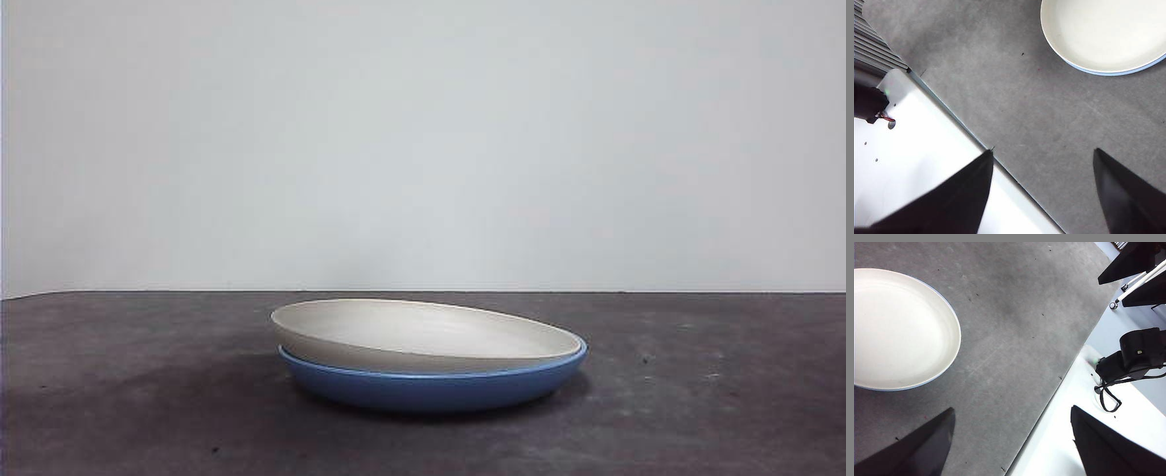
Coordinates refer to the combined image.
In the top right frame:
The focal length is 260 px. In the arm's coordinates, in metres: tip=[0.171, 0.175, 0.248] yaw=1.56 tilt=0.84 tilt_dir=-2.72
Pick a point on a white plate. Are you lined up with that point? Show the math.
White plate: pixel (1121, 13)
Going straight down, the gripper lands at: (1118, 182)
Error right in the image ≈ 0.028 m
Error up in the image ≈ 0.227 m
Image right, in the arm's axes = (cos(yaw), sin(yaw)) = (cos(1.56), sin(1.56)) = (0.011, 1.000)
Image up, in the arm's axes = (-sin(yaw), cos(yaw)) = (-1.000, 0.011)
Move = error right × image right + error up × image up = 0.028 × (0.011, 1.000) + 0.227 × (-1.000, 0.011) = (-0.227, 0.030) m
New position = tip + move = (0.171, 0.175) + (-0.227, 0.030) = (-0.056, 0.205) m
Distance to move = √((-0.227)² + 0.030²) = 0.229 m
Lined up (within 0.02 m)? 0.229 ≥ 0.02, so no
